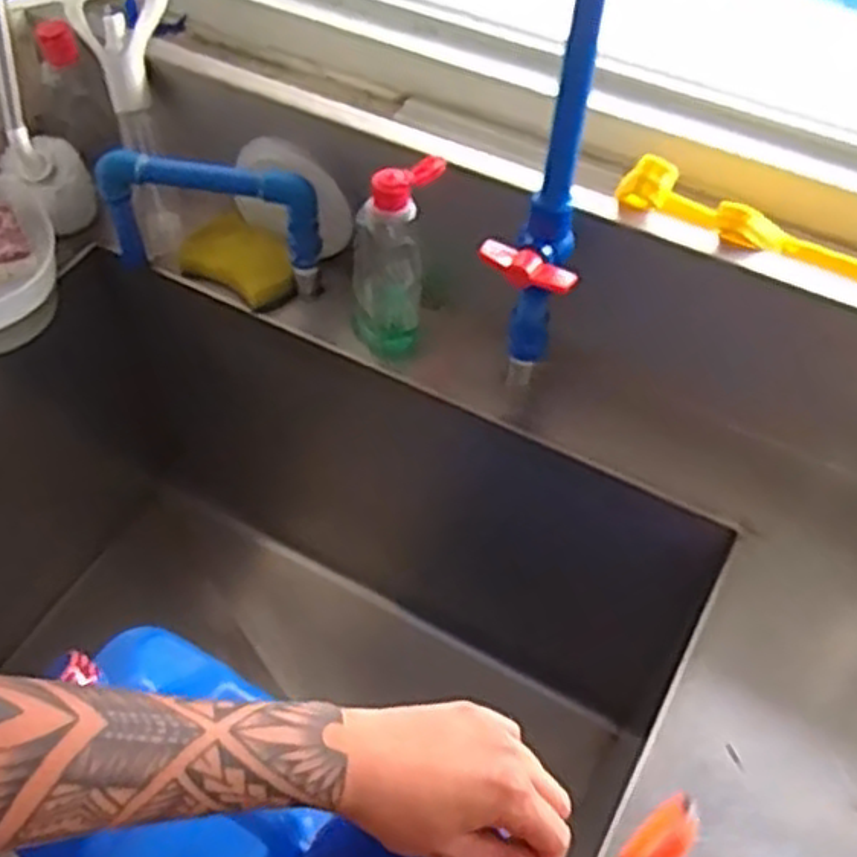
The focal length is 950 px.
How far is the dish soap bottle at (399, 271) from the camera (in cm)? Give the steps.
Endpoints: (427, 155), (394, 362)
Physical size ~ 16.3 cm
Size in the image = sqrt((427 - 394)**2 + (362 - 155)**2) = 210 px
Distance from the camera = focal length * physical size / size in the image = 950 * 16.3 / 210 = 73.7 cm
